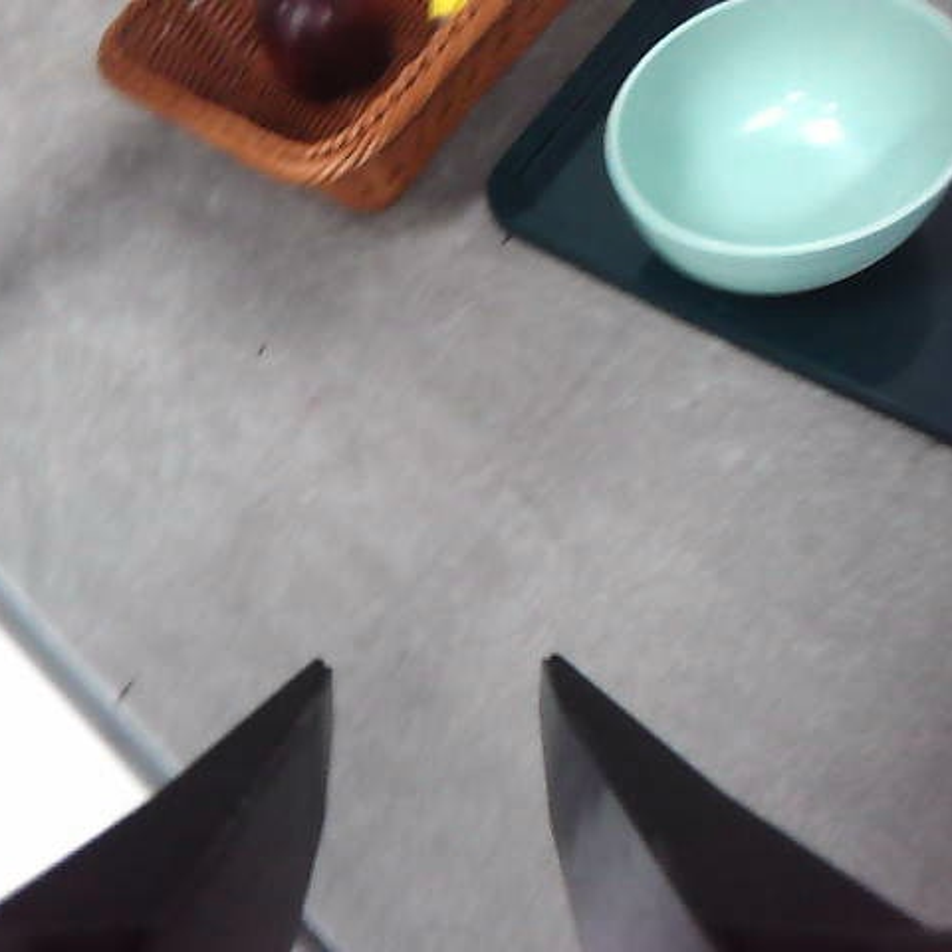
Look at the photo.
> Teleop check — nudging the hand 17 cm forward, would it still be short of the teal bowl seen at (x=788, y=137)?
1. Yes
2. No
1
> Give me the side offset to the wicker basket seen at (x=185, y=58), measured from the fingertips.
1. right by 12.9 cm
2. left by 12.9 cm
2
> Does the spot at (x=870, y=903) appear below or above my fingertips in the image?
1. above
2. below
2
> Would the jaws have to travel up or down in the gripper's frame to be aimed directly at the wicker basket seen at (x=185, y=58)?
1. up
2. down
1
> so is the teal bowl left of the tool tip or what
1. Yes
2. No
2
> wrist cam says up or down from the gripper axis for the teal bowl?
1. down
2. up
2
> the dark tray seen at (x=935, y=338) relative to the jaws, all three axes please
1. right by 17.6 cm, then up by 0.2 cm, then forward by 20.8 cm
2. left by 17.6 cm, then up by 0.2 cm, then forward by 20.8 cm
1
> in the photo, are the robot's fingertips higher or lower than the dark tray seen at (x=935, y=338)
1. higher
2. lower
2
